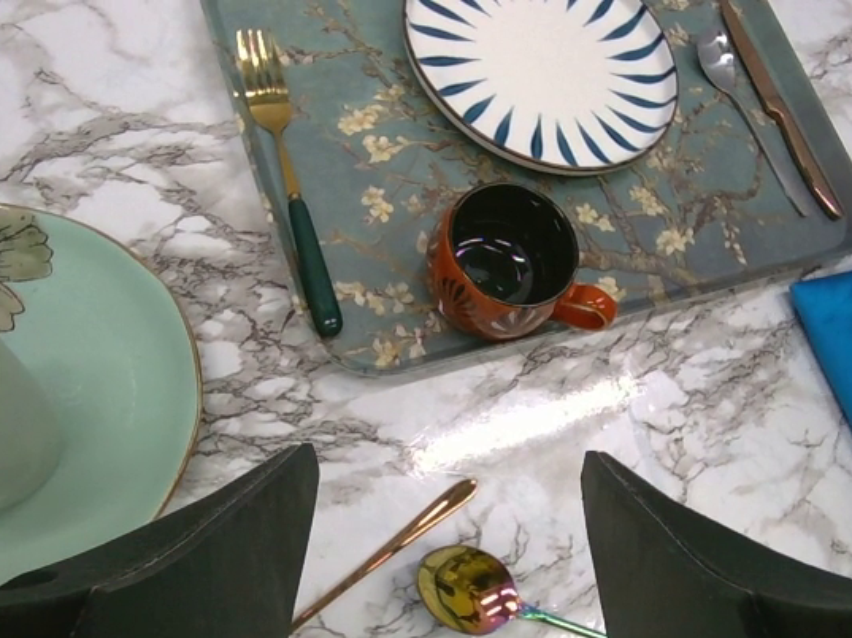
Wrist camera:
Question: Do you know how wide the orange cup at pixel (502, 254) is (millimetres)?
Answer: 81 mm

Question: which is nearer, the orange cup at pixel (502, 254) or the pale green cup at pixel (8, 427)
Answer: the pale green cup

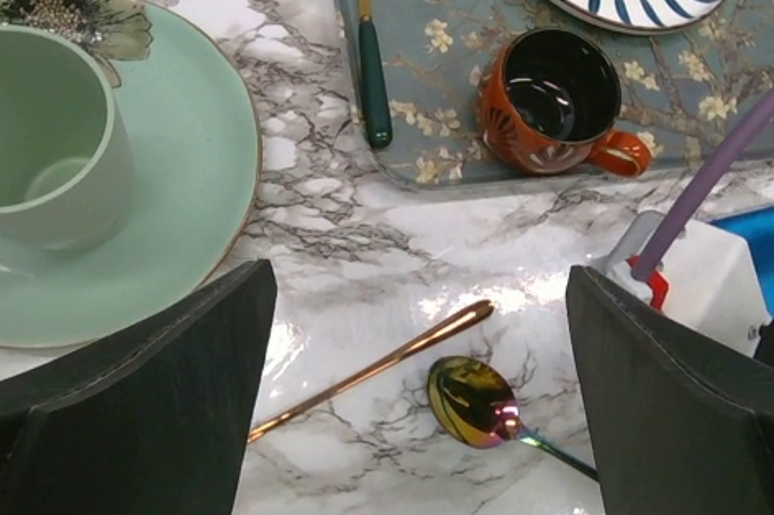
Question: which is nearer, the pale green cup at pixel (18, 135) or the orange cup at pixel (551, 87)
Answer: the pale green cup

